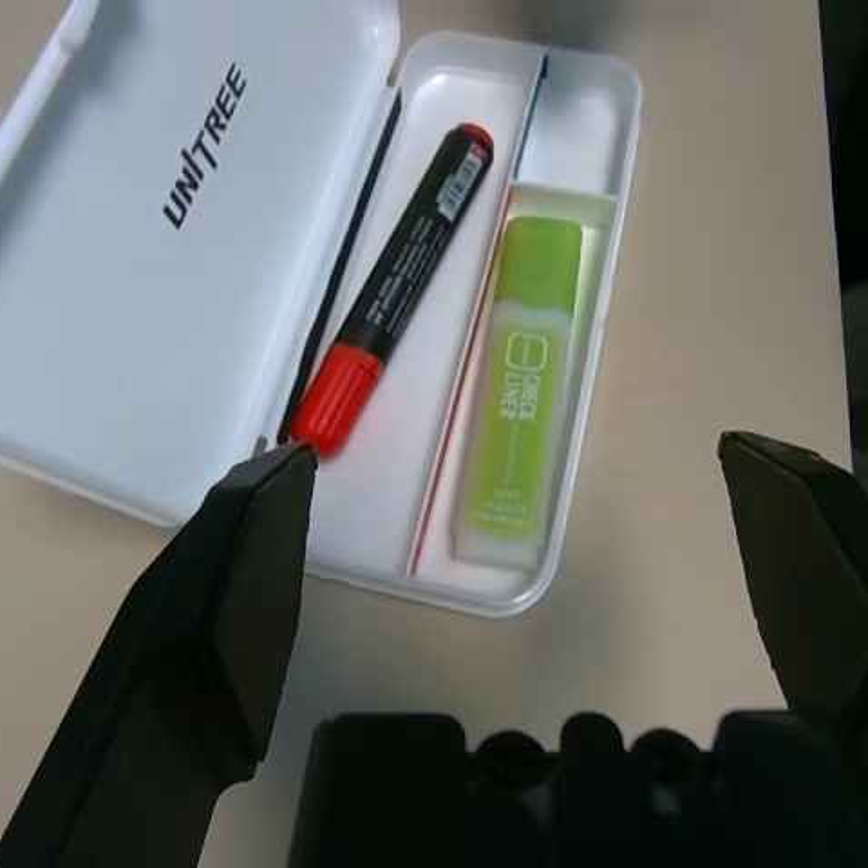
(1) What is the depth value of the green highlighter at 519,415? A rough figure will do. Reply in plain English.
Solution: The distance between the lens and the green highlighter at 519,415 is 21 centimetres.
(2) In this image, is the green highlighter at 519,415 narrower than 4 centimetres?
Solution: yes
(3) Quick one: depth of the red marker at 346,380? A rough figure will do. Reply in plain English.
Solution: Seen from the camera, the red marker at 346,380 lies at a depth of 21 centimetres.
